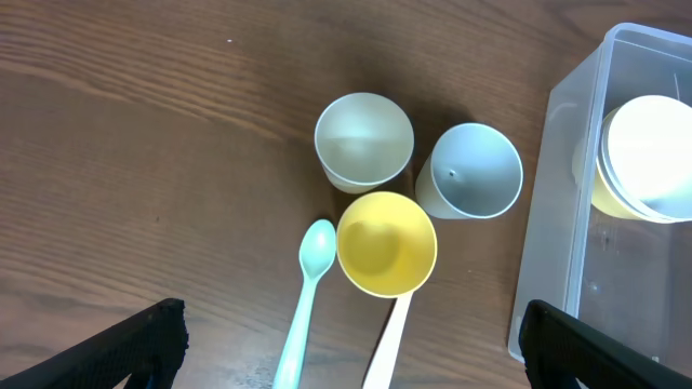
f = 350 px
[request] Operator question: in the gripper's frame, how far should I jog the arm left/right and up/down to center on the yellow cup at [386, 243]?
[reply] Right: 37 millimeters, down: 118 millimeters
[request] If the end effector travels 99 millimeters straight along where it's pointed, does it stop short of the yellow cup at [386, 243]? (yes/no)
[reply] Yes
